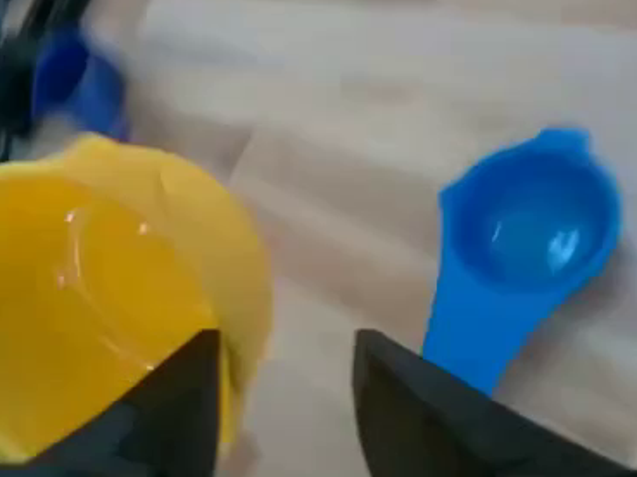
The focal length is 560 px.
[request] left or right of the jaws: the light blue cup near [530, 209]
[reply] right
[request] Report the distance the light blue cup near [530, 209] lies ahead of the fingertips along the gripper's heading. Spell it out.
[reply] fifteen centimetres
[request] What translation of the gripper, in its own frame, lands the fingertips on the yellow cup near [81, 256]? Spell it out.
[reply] five centimetres left, then one centimetre up, then four centimetres forward
